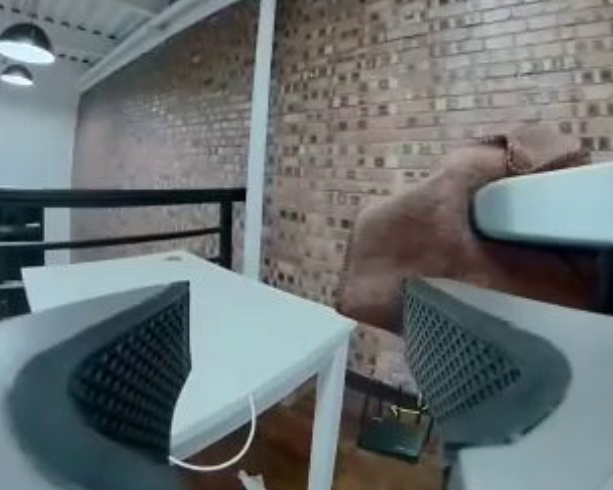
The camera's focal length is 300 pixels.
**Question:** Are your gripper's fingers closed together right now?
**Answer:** No, your gripper's two fingers are wide apart.

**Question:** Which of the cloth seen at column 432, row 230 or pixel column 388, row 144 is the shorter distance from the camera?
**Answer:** cloth seen at column 432, row 230

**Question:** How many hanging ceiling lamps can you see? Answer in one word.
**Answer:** Two

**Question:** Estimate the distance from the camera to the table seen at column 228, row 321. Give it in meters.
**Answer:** 0.73

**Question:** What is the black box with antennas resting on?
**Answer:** The black box with antennas is on the brown floor.

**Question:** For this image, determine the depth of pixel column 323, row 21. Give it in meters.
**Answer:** 1.34

